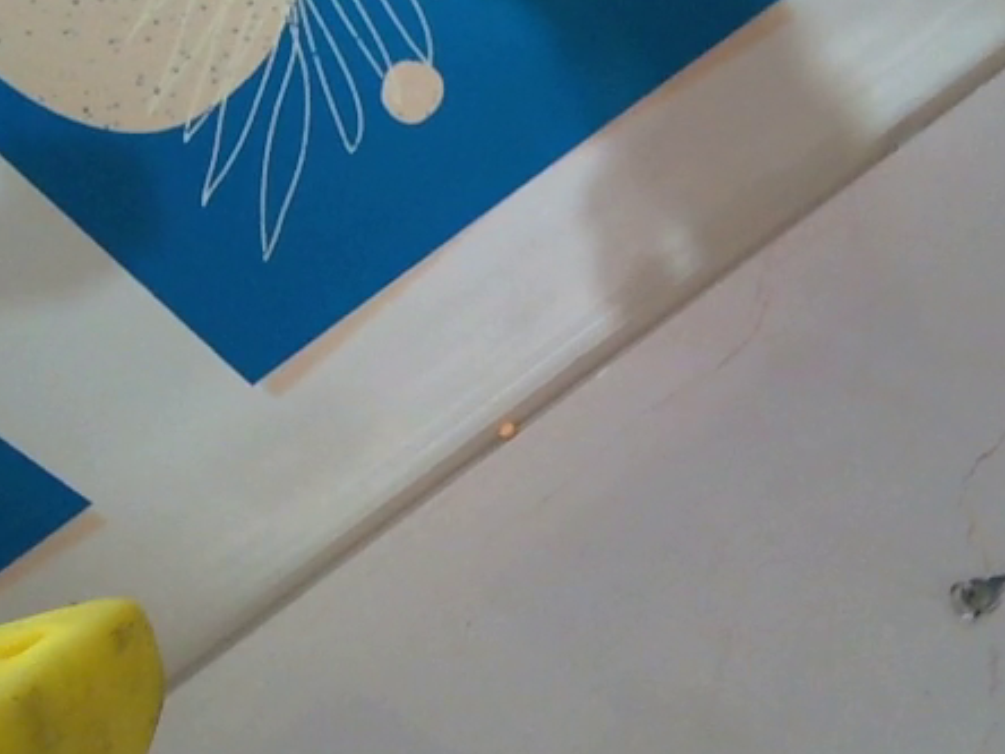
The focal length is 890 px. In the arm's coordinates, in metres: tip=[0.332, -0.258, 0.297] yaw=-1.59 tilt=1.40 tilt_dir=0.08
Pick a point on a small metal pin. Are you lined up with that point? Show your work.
Small metal pin: at (974, 596)
Spot straight below the gripper: below the picture
Error right in the picture: about 0.027 m
Error up in the picture: about 0.171 m
Picture right, in the arm's axes = (cos(yaw), sin(yaw)) = (cos(-1.59), sin(-1.59)) = (-0.019, -1.000)
Picture up, in the arm's axes = (-sin(yaw), cos(yaw)) = (1.000, -0.019)
Move = error right * picture right + error up * picture up = 0.027 * (-0.019, -1.000) + 0.171 * (1.000, -0.019) = (0.170, -0.030) m
New position = tip + move = (0.332, -0.258) + (0.170, -0.030) = (0.502, -0.288) m
Length of the move = sqrt(0.170^2 + (-0.030)^2) = 0.173 m
Lined up (within 0.02 m)? 0.173 >= 0.02, so no
